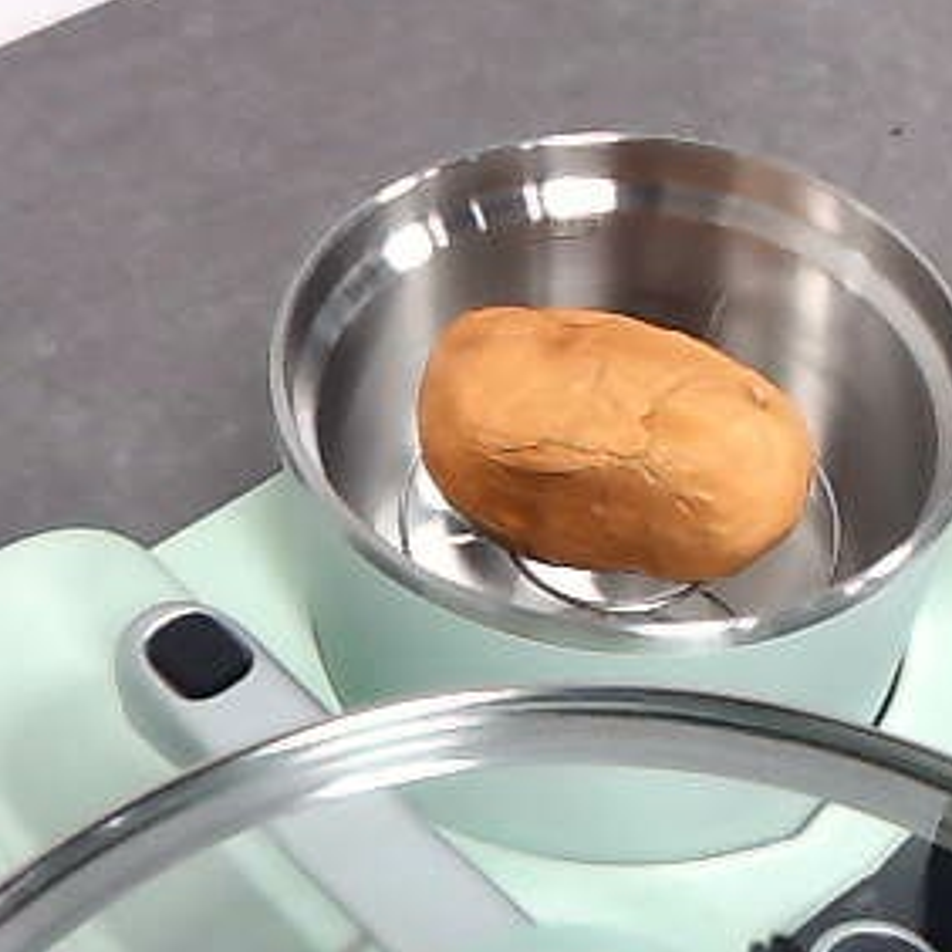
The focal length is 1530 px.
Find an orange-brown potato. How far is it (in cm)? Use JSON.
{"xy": [612, 437], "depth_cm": 32.7}
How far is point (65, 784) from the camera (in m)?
0.330
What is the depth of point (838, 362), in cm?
38.2
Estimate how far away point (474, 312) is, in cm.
35.7
